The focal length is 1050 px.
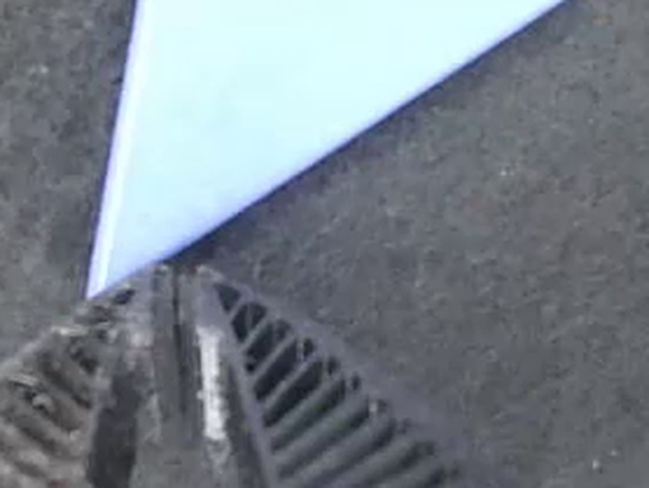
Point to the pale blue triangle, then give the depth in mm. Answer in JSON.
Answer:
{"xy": [276, 47], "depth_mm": 115}

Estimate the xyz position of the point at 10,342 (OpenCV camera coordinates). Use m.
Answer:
(-0.039, 0.012, 0.130)

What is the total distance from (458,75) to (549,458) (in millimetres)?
55

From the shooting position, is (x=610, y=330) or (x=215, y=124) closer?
(x=215, y=124)

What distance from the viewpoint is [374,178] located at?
130 millimetres

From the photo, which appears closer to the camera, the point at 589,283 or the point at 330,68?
the point at 330,68

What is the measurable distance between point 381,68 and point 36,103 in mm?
40

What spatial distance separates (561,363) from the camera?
0.465ft

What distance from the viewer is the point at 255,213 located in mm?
129

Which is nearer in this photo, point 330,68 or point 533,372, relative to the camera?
point 330,68

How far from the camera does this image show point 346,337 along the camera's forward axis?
13.6 cm

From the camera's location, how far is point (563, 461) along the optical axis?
0.147m

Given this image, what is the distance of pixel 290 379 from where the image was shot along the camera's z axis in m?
0.105

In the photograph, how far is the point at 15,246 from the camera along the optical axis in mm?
126

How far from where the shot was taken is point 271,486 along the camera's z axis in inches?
3.63

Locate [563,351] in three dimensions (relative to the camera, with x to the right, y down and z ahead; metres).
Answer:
(0.032, 0.014, 0.141)

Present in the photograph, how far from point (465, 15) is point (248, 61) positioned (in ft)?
0.081

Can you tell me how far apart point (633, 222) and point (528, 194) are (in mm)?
15
